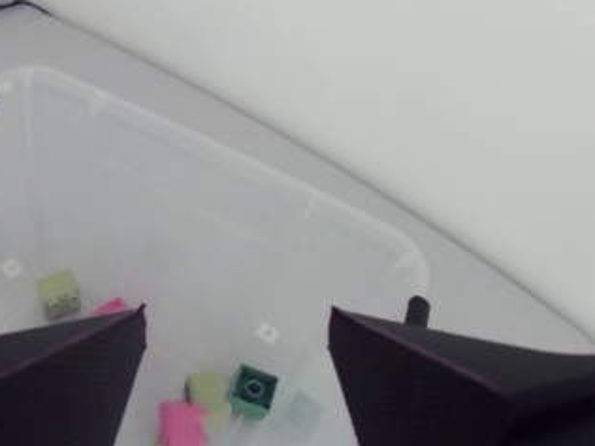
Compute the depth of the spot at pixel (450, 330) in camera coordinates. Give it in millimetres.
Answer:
The depth is 426 millimetres.
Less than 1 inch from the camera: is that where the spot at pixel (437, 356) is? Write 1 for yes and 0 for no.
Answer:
0
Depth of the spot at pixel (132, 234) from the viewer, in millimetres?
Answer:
The spot at pixel (132, 234) sits about 274 millimetres away.
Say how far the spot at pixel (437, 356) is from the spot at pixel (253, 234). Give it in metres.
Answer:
Somewhere around 0.186 metres.
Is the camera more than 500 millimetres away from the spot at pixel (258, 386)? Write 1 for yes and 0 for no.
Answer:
0
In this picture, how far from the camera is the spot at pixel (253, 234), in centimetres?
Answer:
It's about 24.7 centimetres away.
